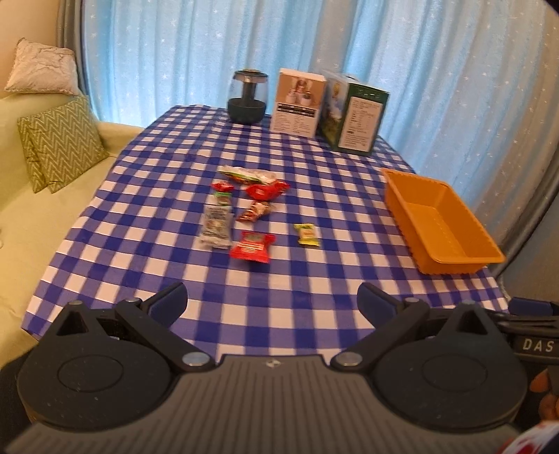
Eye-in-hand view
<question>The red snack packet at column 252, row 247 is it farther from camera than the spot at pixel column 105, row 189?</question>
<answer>no</answer>
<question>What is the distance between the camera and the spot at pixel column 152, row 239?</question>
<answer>Approximately 36.0 cm.</answer>
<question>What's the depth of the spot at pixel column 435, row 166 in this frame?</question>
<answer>The spot at pixel column 435, row 166 sits about 95.4 cm away.</answer>
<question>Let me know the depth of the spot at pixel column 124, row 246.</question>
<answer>33.8 cm or so.</answer>
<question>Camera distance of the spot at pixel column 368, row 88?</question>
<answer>58.3 cm, roughly.</answer>
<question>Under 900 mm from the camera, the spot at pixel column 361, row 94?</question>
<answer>yes</answer>
